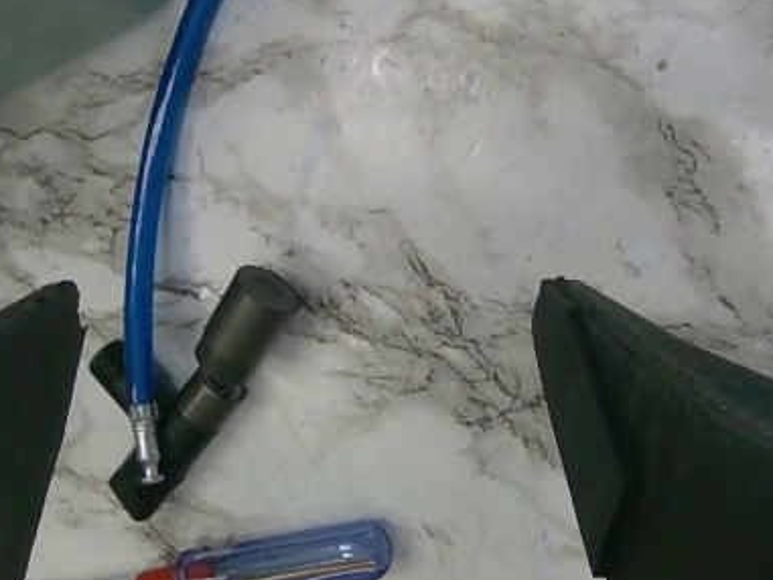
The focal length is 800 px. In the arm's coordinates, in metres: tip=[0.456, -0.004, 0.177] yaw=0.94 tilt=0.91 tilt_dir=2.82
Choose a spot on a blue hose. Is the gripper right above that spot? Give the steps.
Blue hose: at (175, 80)
Where the gripper would land: (490, 238)
Gap right in the image ~ -0.129 m
Gap up in the image ~ 0.065 m
Image right, in the arm's axes = (cos(yaw), sin(yaw)) = (cos(0.94), sin(0.94)) = (0.590, 0.808)
Image up, in the arm's axes = (-sin(yaw), cos(yaw)) = (-0.808, 0.590)
Move = gap right * image right + gap up * image up = -0.129 * (0.590, 0.808) + 0.065 * (-0.808, 0.590) = (-0.129, -0.066) m
Target = tip + move = (0.456, -0.004) + (-0.129, -0.066) = (0.327, -0.070) m
Length of the move = sqrt((-0.129)**2 + (-0.066)**2) = 0.145 m
Lined up (within 0.02 m)? 0.145 >= 0.02, so no
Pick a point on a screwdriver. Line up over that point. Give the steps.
Screwdriver: at (238, 564)
Where the gripper would land: (490, 238)
Gap right in the image ~ -0.104 m
Gap up in the image ~ -0.137 m
Image right, in the arm's axes = (cos(yaw), sin(yaw)) = (cos(0.94), sin(0.94)) = (0.590, 0.808)
Image up, in the arm's axes = (-sin(yaw), cos(yaw)) = (-0.808, 0.590)
Move = gap right * image right + gap up * image up = -0.104 * (0.590, 0.808) + (-0.137) * (-0.808, 0.590) = (0.049, -0.165) m
Target = tip + move = (0.456, -0.004) + (0.049, -0.165) = (0.505, -0.169) m
Length of the move = sqrt(0.049**2 + (-0.165)**2) = 0.172 m
Lined up before moving (within 0.02 m)? 0.172 >= 0.02, so no
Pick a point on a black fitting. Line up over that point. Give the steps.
Black fitting: at (220, 341)
Where the gripper would land: (490, 238)
Gap right in the image ~ -0.099 m
Gap up in the image ~ -0.039 m
Image right, in the arm's axes = (cos(yaw), sin(yaw)) = (cos(0.94), sin(0.94)) = (0.590, 0.808)
Image up, in the arm's axes = (-sin(yaw), cos(yaw)) = (-0.808, 0.590)
Move = gap right * image right + gap up * image up = -0.099 * (0.590, 0.808) + (-0.039) * (-0.808, 0.590) = (-0.027, -0.103) m
Target = tip + move = (0.456, -0.004) + (-0.027, -0.103) = (0.429, -0.107) m
Length of the move = sqrt((-0.027)**2 + (-0.103)**2) = 0.106 m
Lined up before moving (within 0.02 m)? 0.106 >= 0.02, so no
